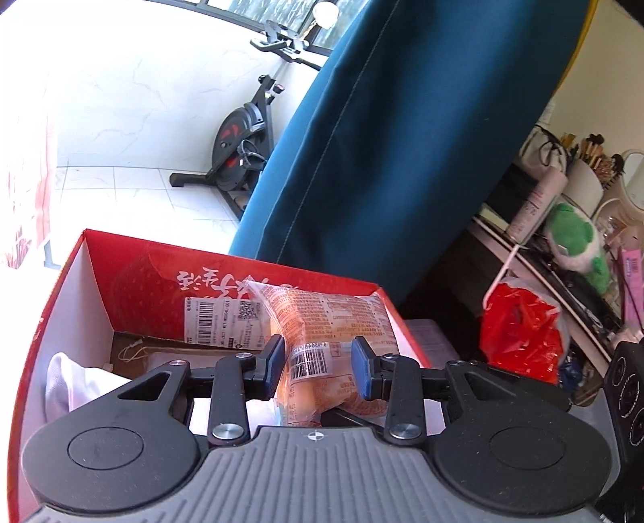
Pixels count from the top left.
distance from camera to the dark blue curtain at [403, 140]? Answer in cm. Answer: Around 31.0 cm
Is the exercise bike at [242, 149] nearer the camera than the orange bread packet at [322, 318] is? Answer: No
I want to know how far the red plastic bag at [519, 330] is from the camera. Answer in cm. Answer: Around 33.1 cm
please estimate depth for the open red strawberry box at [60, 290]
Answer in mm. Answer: Around 143 mm
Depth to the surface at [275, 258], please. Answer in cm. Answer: Around 38.4 cm
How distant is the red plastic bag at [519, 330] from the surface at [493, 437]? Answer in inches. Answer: Around 14.4 in
